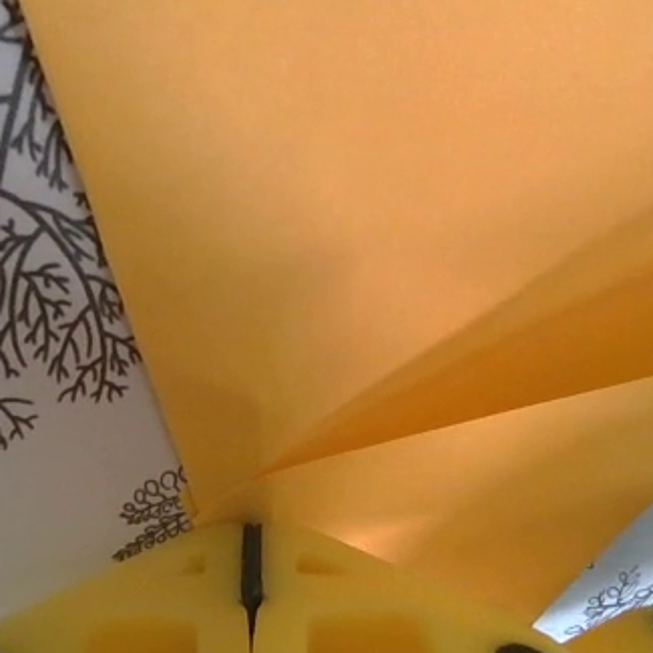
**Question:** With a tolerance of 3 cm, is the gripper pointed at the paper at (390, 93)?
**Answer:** No

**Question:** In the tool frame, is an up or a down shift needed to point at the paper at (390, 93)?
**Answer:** Up

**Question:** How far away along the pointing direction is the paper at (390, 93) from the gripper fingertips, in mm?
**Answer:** Approx. 8 mm

